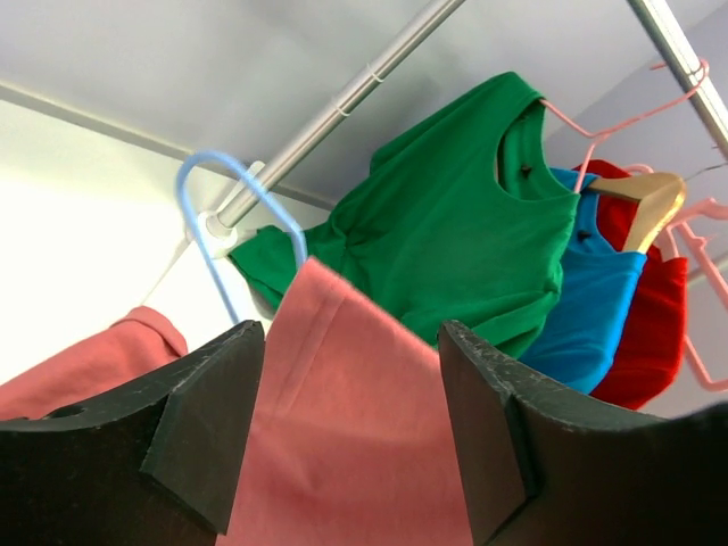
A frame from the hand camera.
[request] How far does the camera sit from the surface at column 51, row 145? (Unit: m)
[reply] Approximately 0.486 m
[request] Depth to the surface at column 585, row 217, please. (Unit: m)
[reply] Approximately 0.579 m
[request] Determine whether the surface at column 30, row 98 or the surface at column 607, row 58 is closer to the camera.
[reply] The surface at column 30, row 98
